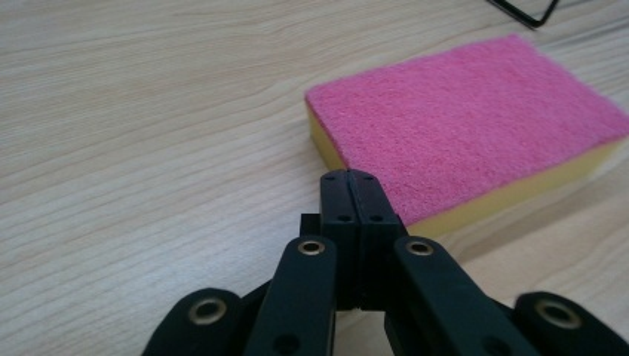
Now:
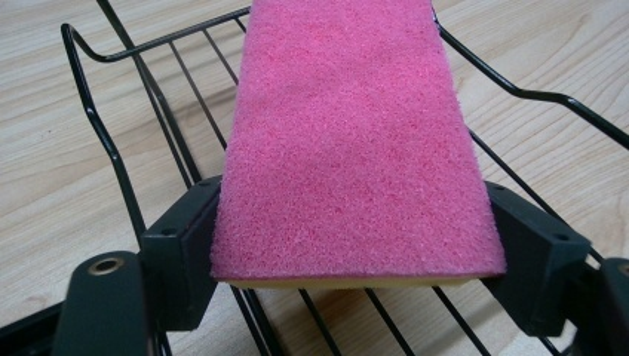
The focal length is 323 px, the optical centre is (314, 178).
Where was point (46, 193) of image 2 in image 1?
out of view
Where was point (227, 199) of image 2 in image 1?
moved
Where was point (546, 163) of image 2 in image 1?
out of view
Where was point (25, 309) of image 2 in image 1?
out of view
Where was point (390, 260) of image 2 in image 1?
moved
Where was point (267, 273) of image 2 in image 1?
moved
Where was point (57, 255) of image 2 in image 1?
out of view
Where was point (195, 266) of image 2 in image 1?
on the gripper
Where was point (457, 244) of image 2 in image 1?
moved
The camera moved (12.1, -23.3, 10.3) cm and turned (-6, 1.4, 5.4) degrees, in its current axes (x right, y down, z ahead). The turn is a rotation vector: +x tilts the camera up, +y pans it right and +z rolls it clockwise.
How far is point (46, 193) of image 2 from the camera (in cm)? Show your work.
Same point in image 1: out of view, so can't triangulate
Depth ≈ 15.5 cm
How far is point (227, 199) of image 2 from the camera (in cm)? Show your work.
Same point in image 1: it moved, so can't triangulate
Depth ≈ 7.4 cm
